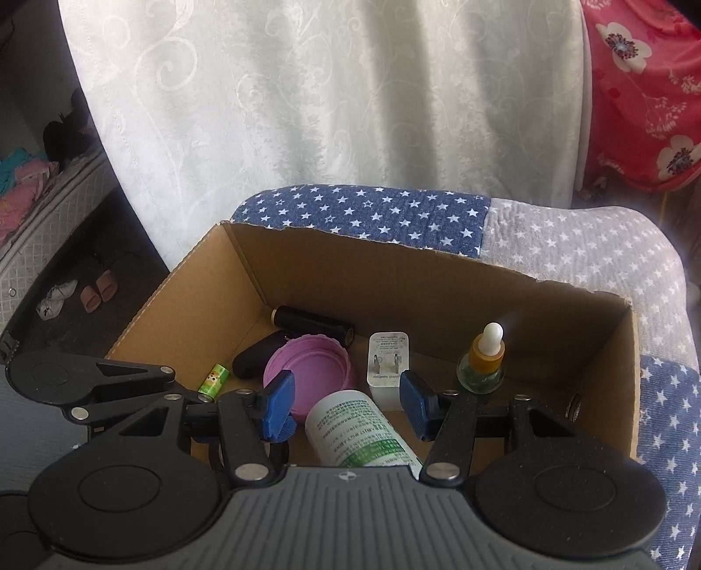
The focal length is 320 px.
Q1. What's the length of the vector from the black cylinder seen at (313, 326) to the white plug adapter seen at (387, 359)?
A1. 9.0 cm

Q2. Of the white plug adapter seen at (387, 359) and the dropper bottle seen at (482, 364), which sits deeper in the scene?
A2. the white plug adapter

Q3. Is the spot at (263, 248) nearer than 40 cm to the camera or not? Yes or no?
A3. yes

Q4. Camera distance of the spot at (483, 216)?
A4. 36.7 cm

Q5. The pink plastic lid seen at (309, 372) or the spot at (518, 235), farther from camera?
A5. the spot at (518, 235)

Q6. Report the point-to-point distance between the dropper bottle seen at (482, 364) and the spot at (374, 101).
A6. 73.1 cm

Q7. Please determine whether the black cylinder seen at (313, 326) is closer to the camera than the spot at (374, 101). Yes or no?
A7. yes

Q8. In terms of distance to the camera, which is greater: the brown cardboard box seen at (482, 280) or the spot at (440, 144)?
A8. the spot at (440, 144)

